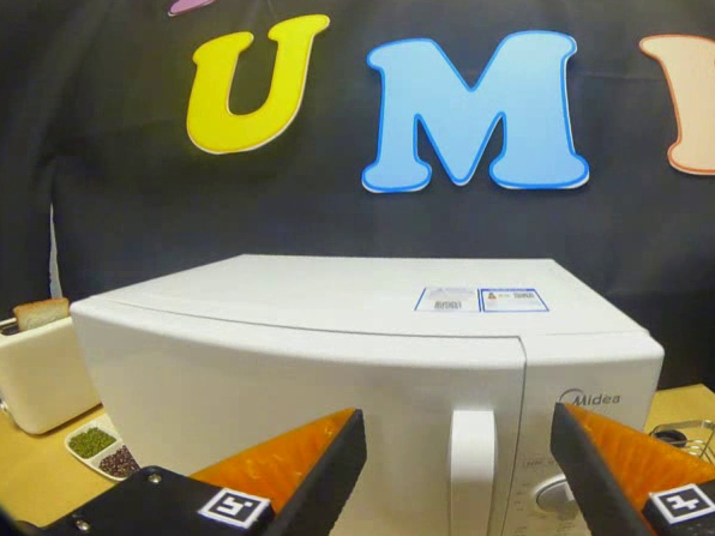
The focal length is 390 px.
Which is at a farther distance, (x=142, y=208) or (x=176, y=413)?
(x=142, y=208)

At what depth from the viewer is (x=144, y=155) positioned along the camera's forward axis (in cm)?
70.2

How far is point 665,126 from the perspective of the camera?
0.40 meters

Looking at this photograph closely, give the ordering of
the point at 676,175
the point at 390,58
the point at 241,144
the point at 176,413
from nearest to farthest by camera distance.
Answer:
the point at 176,413 → the point at 676,175 → the point at 390,58 → the point at 241,144

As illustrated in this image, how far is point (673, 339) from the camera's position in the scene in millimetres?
416

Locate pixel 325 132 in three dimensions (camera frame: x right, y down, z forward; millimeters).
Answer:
(-61, -248, 605)

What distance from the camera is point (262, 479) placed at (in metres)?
0.10

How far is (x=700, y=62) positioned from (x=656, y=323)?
494 millimetres

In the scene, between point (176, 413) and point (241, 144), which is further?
point (241, 144)

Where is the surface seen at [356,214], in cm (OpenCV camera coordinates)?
(-0.3, -9.4, 60.2)

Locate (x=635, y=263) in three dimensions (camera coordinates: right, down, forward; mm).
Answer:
(373, -5, 437)

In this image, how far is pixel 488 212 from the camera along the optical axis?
53.0cm

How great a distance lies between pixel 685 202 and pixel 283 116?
0.65m

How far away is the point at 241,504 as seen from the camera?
3.05 inches

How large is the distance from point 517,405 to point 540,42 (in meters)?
0.61

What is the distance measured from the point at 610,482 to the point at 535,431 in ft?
0.24

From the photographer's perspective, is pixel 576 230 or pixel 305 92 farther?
pixel 305 92

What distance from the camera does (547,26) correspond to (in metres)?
0.46

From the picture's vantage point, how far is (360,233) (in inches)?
23.69

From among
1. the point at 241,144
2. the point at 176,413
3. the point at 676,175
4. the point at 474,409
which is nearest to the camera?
the point at 474,409

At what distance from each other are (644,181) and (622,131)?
0.09m

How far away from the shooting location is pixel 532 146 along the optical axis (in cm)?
49.4

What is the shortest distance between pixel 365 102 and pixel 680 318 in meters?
0.62
